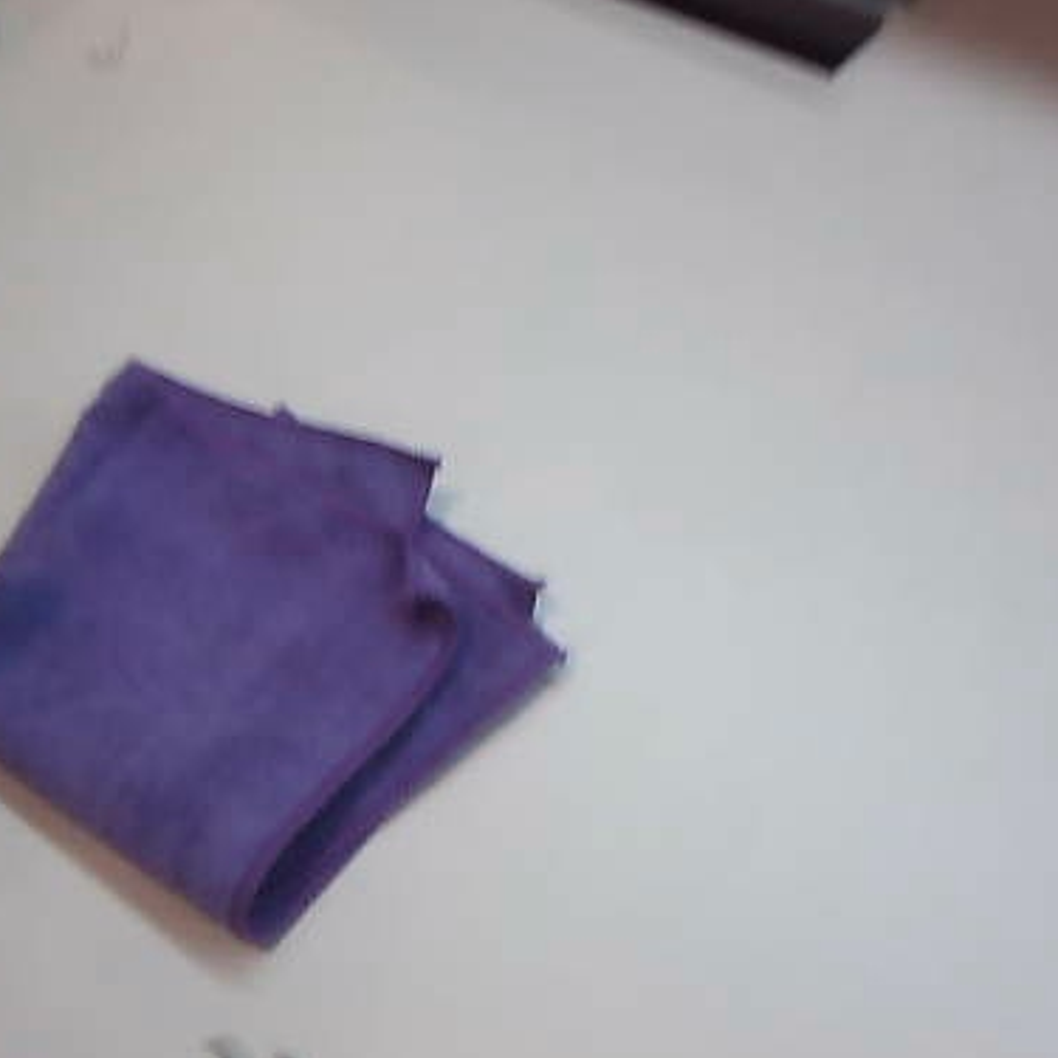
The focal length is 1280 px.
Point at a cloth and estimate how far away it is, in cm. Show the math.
Position in the image: (232, 641)
Endpoints: (35, 502), (446, 771)
Size in pixels = √((446 - 35)² + (771 - 502)²) = 491 px
Actual size ≈ 16.8 cm
Distance from the camera = focal length · actual size / size in pixels = 1280 · 16.8 / 491 = 43.8 cm
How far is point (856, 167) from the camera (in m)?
0.50
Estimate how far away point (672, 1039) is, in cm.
33.9
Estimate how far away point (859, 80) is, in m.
0.52
